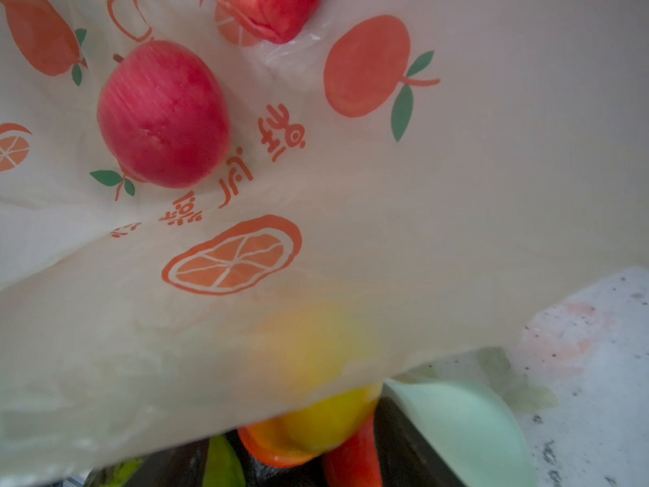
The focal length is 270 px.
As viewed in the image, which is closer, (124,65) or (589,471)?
(124,65)

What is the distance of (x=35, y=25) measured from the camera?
0.495ft

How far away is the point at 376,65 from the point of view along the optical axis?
0.477 feet

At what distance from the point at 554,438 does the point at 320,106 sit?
222 millimetres

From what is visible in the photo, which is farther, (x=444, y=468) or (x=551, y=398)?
(x=551, y=398)

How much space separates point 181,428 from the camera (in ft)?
0.200

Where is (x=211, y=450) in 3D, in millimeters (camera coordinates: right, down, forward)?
(-49, 84, 109)

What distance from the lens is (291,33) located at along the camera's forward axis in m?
0.128

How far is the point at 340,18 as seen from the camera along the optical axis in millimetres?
148

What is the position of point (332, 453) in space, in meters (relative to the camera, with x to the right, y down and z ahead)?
(0.003, 0.106, 0.143)

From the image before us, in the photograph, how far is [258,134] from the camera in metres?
0.160

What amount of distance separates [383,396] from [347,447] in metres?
0.067

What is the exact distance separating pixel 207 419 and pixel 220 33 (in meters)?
0.180

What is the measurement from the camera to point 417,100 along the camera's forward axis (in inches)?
5.77

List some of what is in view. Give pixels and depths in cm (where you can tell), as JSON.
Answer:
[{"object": "red-pink apple", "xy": [163, 114], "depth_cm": 11.1}, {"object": "pale green scalloped bowl", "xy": [466, 421]}]

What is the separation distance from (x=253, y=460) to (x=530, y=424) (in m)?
0.160

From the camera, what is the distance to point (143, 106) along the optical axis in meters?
0.109

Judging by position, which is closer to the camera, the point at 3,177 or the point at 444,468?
the point at 444,468
